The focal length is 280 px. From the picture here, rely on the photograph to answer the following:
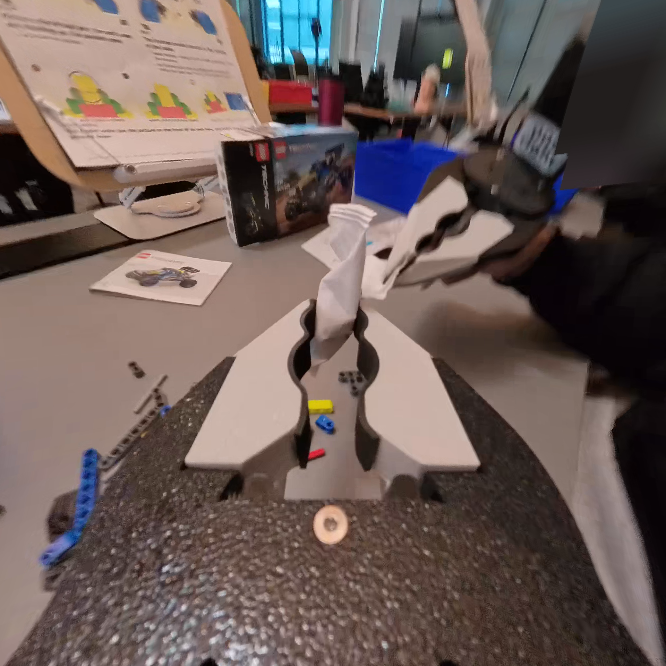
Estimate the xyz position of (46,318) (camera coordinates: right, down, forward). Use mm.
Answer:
(-299, -15, 292)

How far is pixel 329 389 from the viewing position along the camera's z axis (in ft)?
0.828

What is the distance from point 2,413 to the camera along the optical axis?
21.3 cm

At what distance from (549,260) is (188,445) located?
13.22 inches

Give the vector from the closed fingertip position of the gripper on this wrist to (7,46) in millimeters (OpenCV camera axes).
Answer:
(-329, -276, 130)

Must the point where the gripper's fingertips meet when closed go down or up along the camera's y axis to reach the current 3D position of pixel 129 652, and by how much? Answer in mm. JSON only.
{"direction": "down", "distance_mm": 57}

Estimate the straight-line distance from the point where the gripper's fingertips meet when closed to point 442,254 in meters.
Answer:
0.089

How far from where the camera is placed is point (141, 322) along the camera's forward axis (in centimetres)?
29.9

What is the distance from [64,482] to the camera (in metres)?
0.182

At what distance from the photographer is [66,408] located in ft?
0.720

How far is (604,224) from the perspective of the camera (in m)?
0.858

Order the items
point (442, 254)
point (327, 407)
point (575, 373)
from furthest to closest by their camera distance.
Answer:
1. point (575, 373)
2. point (327, 407)
3. point (442, 254)

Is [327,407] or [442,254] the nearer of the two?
[442,254]

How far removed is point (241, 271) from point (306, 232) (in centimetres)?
16.8

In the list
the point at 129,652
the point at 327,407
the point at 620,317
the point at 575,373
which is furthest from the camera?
the point at 575,373

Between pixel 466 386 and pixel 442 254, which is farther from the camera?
pixel 442 254

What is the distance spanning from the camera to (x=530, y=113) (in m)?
0.196

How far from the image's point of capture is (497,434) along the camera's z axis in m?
0.071

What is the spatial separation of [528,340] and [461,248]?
0.203m

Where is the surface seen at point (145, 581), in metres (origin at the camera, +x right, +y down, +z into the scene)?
(-0.029, 0.038, 0.043)

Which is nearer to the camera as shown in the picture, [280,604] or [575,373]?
[280,604]

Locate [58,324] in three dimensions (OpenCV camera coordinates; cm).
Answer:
(-28.1, -0.8, 28.6)

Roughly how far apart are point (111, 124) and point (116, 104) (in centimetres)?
2.8

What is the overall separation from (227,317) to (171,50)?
1.267ft

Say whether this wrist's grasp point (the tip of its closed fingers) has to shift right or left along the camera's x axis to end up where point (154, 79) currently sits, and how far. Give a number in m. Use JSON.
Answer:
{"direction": "left", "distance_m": 0.236}

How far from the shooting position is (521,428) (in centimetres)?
23.8

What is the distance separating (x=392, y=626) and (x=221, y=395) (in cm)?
6.3
